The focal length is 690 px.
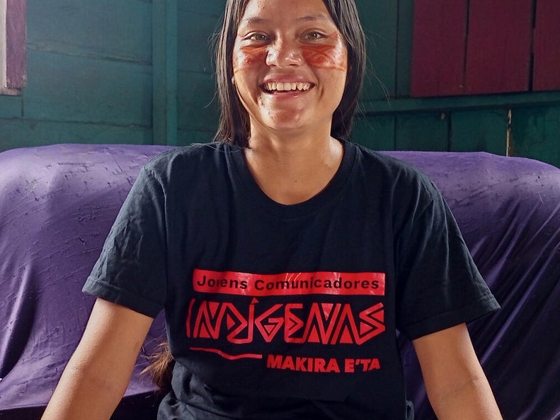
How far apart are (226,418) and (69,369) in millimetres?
211

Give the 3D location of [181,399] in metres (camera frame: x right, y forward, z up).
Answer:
(-0.14, 0.97, -0.27)

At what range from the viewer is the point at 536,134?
2897mm

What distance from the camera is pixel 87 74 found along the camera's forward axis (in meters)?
2.64

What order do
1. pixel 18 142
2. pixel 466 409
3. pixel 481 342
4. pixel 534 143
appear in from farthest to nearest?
pixel 534 143 > pixel 18 142 > pixel 481 342 > pixel 466 409

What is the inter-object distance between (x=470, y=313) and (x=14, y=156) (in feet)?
3.81

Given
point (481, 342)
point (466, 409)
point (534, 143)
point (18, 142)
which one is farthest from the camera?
point (534, 143)

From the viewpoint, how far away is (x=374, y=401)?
0.92 m

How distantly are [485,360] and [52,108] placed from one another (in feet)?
6.08

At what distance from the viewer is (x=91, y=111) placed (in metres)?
2.66

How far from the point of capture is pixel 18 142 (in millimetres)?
2443

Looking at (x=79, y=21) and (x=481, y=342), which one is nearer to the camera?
(x=481, y=342)

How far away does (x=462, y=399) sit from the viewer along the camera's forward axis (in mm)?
888

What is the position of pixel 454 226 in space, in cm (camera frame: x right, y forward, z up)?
(25, 97, -2)

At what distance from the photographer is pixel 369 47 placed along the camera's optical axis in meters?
3.38

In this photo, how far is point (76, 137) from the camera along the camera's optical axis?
8.56 feet

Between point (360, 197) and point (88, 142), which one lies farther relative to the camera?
point (88, 142)

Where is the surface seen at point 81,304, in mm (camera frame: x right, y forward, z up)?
(-394, 1371, -187)

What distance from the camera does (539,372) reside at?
128cm

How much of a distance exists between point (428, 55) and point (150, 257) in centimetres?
252

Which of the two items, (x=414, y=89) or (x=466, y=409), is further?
(x=414, y=89)

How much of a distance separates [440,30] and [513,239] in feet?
6.44

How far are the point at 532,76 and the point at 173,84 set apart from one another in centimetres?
149
